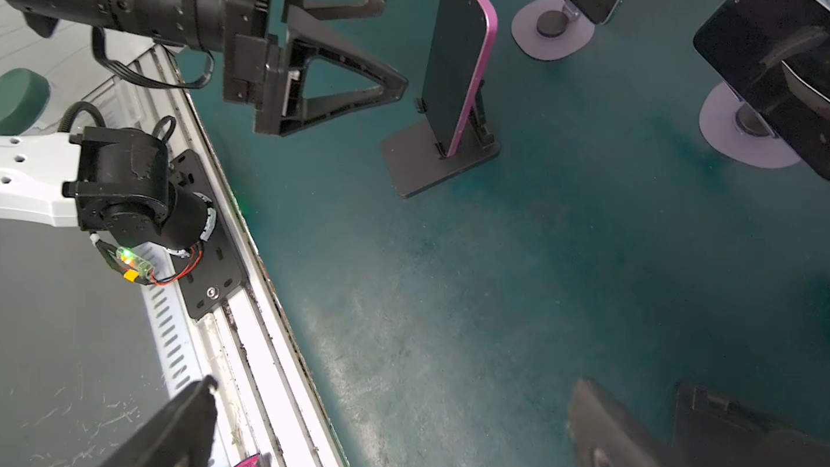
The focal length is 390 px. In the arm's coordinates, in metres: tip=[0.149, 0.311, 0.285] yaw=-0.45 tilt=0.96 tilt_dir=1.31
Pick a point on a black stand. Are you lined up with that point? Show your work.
Black stand: at (420, 164)
Where the gripper would land if lowered straight down: (474, 394)
Error right in the image ~ -0.035 m
Error up in the image ~ 0.202 m
Image right, in the arm's axes = (cos(yaw), sin(yaw)) = (cos(-0.45), sin(-0.45)) = (0.900, -0.435)
Image up, in the arm's axes = (-sin(yaw), cos(yaw)) = (0.435, 0.900)
Move = error right * image right + error up * image up = -0.035 * (0.900, -0.435) + 0.202 * (0.435, 0.900) = (0.056, 0.197) m
New position = tip + move = (0.149, 0.311) + (0.056, 0.197) = (0.205, 0.508) m
Length of the move = sqrt(0.056**2 + 0.197**2) = 0.205 m
Lined up (within 0.02 m)? 0.205 >= 0.02, so no
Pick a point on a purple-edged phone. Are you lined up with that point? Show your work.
Purple-edged phone: at (467, 13)
Where the gripper would land if lowered straight down: (474, 394)
Error right in the image ~ 0.029 m
Error up in the image ~ 0.220 m
Image right, in the arm's axes = (cos(yaw), sin(yaw)) = (cos(-0.45), sin(-0.45)) = (0.900, -0.435)
Image up, in the arm's axes = (-sin(yaw), cos(yaw)) = (0.435, 0.900)
Move = error right * image right + error up * image up = 0.029 * (0.900, -0.435) + 0.220 * (0.435, 0.900) = (0.122, 0.185) m
New position = tip + move = (0.149, 0.311) + (0.122, 0.185) = (0.271, 0.496) m
Length of the move = sqrt(0.122**2 + 0.185**2) = 0.222 m
Lined up (within 0.02 m)? 0.222 >= 0.02, so no
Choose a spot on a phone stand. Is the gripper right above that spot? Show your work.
Phone stand: at (735, 130)
Where the gripper would land if lowered straight down: (474, 394)
Error right in the image ~ 0.250 m
Error up in the image ~ 0.197 m
Image right, in the arm's axes = (cos(yaw), sin(yaw)) = (cos(-0.45), sin(-0.45)) = (0.900, -0.435)
Image up, in the arm's axes = (-sin(yaw), cos(yaw)) = (0.435, 0.900)
Move = error right * image right + error up * image up = 0.250 * (0.900, -0.435) + 0.197 * (0.435, 0.900) = (0.311, 0.069) m
New position = tip + move = (0.149, 0.311) + (0.311, 0.069) = (0.460, 0.380) m
Length of the move = sqrt(0.311**2 + 0.069**2) = 0.319 m
Lined up (within 0.02 m)? 0.319 >= 0.02, so no
